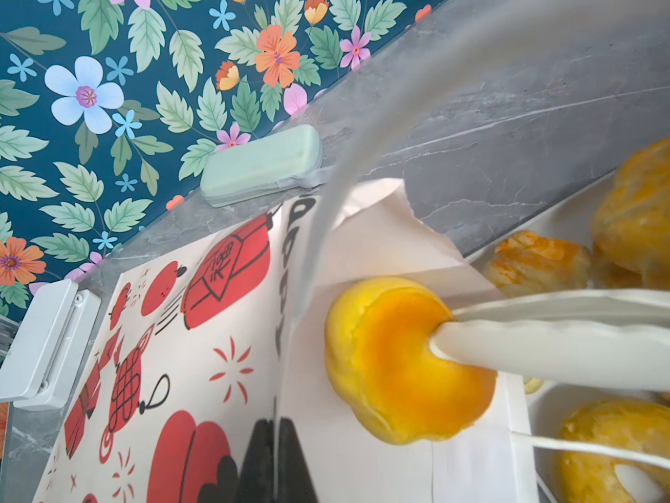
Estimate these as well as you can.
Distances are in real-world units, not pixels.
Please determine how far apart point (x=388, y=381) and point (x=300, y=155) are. 0.308 m
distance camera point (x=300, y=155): 0.408 m
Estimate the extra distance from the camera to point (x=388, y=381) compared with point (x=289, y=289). 0.040 m
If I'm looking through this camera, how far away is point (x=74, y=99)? 0.385 m
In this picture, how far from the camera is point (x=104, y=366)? 0.174 m
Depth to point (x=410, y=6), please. 0.572 m
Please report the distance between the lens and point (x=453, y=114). 0.430 m
